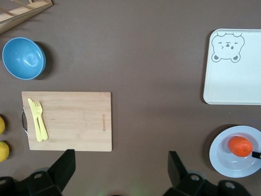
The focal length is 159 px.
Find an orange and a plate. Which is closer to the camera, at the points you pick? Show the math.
Orange: at (239, 146), depth ≈ 58.2 cm
Plate: at (220, 159), depth ≈ 64.1 cm
Comparison: 58.2 < 64.1
Closer to the camera: orange
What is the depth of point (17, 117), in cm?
61.1
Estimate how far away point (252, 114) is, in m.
0.61
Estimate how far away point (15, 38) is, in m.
0.50
